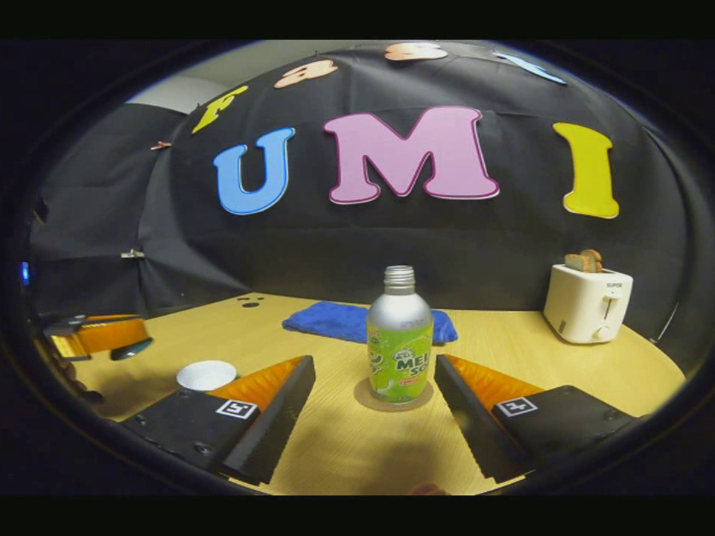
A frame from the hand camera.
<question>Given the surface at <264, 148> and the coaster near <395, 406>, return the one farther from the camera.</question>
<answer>The surface at <264, 148></answer>
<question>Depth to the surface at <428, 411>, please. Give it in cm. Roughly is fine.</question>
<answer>About 20 cm</answer>
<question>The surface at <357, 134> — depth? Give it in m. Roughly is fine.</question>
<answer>About 0.42 m</answer>
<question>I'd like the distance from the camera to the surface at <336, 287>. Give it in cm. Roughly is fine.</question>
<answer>About 60 cm</answer>
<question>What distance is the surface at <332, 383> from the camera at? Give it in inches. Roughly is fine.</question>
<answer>About 11 in</answer>
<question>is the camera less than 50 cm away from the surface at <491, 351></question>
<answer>Yep</answer>
